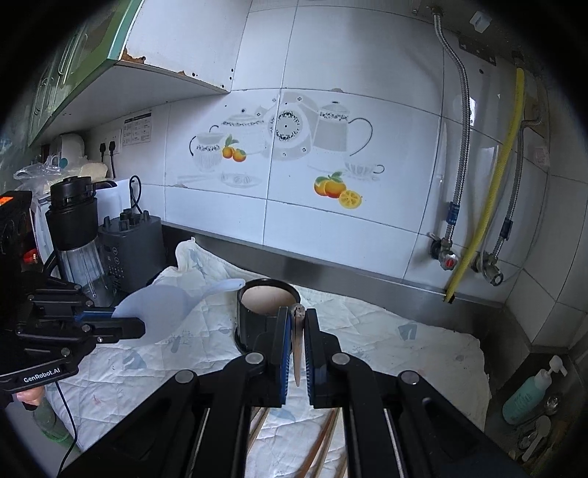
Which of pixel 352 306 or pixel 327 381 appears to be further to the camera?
pixel 352 306

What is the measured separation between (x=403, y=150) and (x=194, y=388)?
464 mm

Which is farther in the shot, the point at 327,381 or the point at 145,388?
the point at 145,388

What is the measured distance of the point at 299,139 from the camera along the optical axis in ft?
1.374

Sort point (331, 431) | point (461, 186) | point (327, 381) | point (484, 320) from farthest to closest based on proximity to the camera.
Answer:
point (484, 320), point (461, 186), point (331, 431), point (327, 381)

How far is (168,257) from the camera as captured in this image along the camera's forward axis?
0.572m

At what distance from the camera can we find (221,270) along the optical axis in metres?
0.545

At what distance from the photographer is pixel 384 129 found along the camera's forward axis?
364 millimetres

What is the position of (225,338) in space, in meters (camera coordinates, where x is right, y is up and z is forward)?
(-0.134, -0.161, 0.395)

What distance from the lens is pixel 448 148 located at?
13.23 inches

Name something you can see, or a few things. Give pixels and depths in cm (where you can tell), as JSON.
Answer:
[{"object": "wooden chopstick", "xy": [297, 353]}, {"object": "dark appliance", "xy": [131, 246], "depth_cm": 41.2}, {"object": "blender", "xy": [77, 235]}, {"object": "yellow hose", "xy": [489, 206]}, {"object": "soap bottle", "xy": [526, 393]}]

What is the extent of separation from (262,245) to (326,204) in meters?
0.178

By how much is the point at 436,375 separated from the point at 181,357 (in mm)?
484

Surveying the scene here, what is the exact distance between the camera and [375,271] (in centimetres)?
47.9

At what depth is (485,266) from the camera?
35.8cm

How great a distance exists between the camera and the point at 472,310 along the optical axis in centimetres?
40.8

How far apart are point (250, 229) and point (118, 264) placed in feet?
1.110

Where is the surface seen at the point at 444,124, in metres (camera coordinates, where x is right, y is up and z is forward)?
(0.296, 0.256, 0.319)
